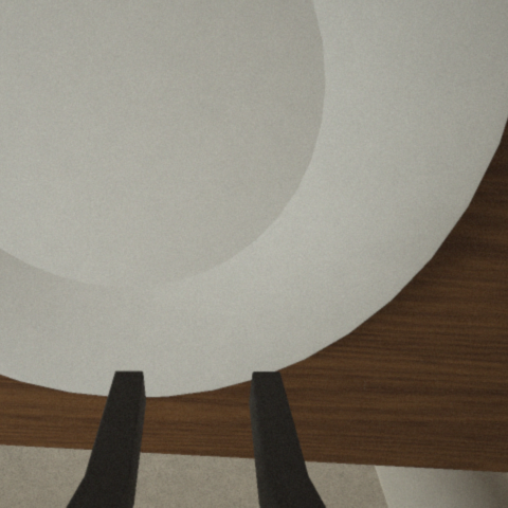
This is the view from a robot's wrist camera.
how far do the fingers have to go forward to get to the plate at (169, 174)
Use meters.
0.077 meters
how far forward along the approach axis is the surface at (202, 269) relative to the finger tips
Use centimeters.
7.3 centimeters
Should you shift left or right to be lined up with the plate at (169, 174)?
left
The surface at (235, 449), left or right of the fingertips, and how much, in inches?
right 0.7 inches
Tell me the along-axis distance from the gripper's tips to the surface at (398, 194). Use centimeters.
6.6 centimeters
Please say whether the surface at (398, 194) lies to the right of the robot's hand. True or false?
true
